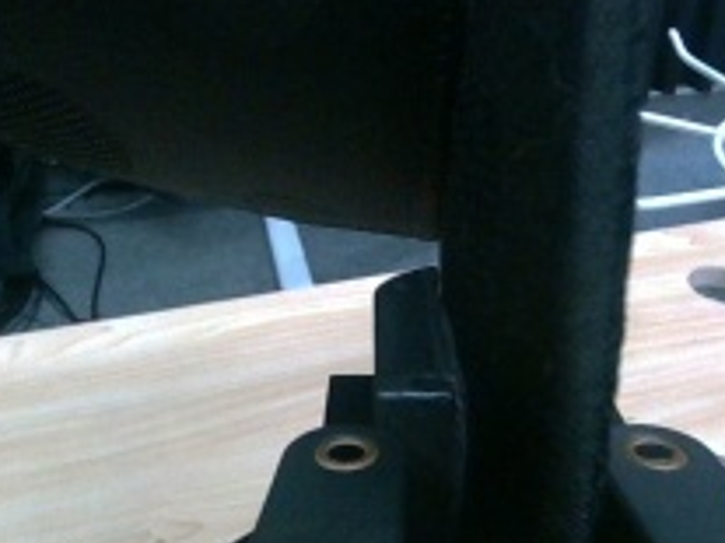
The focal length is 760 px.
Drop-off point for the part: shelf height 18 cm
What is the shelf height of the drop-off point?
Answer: 18 cm
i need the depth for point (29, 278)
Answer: Somewhere near 159 centimeters.
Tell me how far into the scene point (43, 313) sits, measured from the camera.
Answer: It's 152 centimeters away.
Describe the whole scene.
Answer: Large dark parts fill the top and center of a blurry close-up, with two brass-ringed holes in dark pieces near the bottom. Behind them is a light wood-grain tabletop. Beyond it are a grey floor, dark cables on the left and white curved pieces on the right.
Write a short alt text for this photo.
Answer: A close-up of dark equipment in front of a light wood-grain surface, with cables in the background.
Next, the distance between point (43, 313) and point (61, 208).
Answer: roughly 44 centimeters
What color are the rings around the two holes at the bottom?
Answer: Brass or gold-brown
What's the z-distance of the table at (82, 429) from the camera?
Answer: Estimated at 44 centimeters.
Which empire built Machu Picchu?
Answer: The Inca Empire
